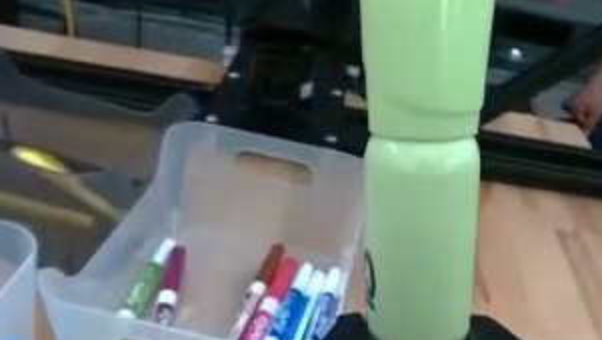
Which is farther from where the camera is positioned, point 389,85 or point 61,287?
point 61,287

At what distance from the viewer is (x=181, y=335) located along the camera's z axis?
28.0 centimetres

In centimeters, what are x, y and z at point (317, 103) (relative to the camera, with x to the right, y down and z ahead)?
(1.6, -6.2, 62.2)

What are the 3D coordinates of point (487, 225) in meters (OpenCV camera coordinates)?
(0.158, 0.047, 0.537)

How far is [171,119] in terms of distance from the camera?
48.9 centimetres

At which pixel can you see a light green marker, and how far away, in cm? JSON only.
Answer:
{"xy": [425, 109], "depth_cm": 8.7}

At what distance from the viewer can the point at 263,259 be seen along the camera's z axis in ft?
1.491

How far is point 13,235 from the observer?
0.327 metres

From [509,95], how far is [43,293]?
420mm

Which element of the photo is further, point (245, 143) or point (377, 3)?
point (245, 143)

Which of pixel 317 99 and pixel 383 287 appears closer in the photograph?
pixel 383 287

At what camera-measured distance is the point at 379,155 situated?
0.090 meters

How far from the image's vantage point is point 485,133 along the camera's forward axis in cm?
65.5

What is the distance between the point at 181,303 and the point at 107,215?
0.229 ft

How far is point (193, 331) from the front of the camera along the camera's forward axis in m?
0.387

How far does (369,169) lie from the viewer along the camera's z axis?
93 millimetres

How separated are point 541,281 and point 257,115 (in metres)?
0.285
